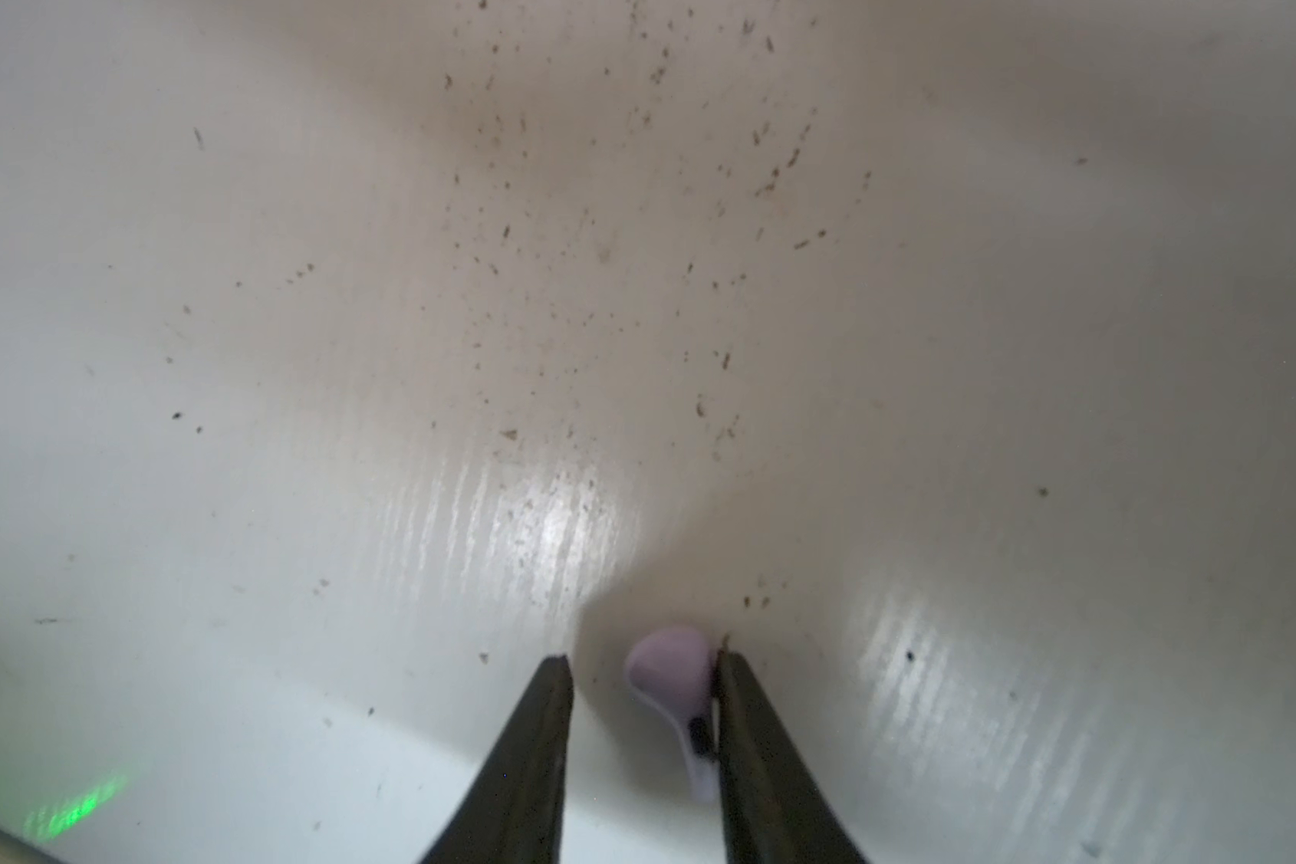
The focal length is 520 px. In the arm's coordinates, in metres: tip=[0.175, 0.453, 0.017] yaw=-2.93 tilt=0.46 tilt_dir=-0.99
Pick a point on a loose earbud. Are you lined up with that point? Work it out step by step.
Loose earbud: pixel (663, 668)
Going straight down, the gripper lands at: (636, 681)
Gap right in the image ≈ 0.006 m
Gap up in the image ≈ 0.003 m
Image right, in the arm's axes = (cos(yaw), sin(yaw)) = (cos(-2.93), sin(-2.93)) = (-0.978, -0.210)
Image up, in the arm's axes = (-sin(yaw), cos(yaw)) = (0.210, -0.978)
Move = gap right * image right + gap up * image up = 0.006 * (-0.978, -0.210) + 0.003 * (0.210, -0.978) = (-0.005, -0.004) m
Target = tip + move = (0.175, 0.453) + (-0.005, -0.004) = (0.170, 0.449) m
Length of the move = sqrt((-0.005)^2 + (-0.004)^2) = 0.006 m
Lined up (within 0.02 m)? 0.006 < 0.02, so yes
